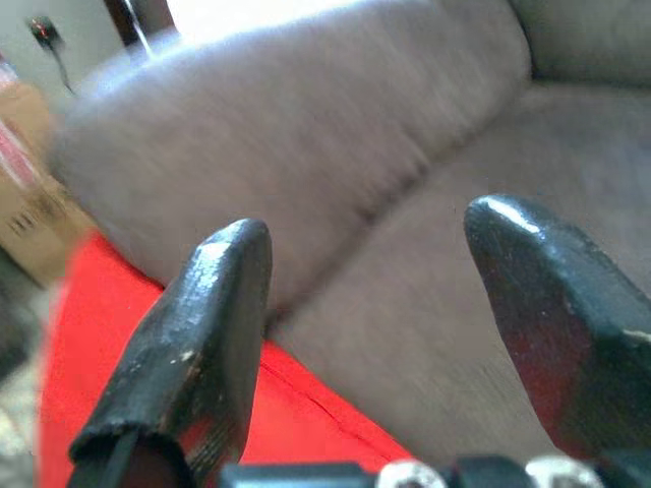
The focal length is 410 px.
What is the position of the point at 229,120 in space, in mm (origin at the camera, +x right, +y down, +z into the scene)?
(-73, -92, 322)

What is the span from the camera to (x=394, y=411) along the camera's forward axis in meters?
0.282

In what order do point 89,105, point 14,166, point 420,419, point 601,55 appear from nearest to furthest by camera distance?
1. point 420,419
2. point 89,105
3. point 601,55
4. point 14,166

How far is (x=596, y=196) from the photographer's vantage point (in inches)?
13.89

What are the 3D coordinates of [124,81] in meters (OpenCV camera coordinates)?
(-0.164, -0.130, 0.340)

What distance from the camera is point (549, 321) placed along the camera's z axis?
0.067m

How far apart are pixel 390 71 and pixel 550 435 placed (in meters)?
0.388

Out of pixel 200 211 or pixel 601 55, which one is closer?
pixel 200 211

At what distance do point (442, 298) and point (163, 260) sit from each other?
0.709 ft

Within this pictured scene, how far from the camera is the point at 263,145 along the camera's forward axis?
32.2 cm

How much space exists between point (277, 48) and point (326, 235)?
17.9 centimetres

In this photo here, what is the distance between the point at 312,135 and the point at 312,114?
2.1 cm

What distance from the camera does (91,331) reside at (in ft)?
1.081

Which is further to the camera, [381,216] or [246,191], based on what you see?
[381,216]

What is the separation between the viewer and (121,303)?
1.073 feet

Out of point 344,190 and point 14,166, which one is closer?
point 344,190

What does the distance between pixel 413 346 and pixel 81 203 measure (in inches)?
11.38

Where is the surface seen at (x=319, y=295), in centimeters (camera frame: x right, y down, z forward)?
(-0.2, 4.9, 35.3)

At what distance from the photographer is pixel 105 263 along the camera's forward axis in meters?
0.360

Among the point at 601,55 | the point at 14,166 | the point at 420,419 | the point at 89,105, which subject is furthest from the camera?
the point at 14,166

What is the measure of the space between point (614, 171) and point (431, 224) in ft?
0.585

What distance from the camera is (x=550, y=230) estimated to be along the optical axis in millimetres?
73

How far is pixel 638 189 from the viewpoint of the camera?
352 millimetres
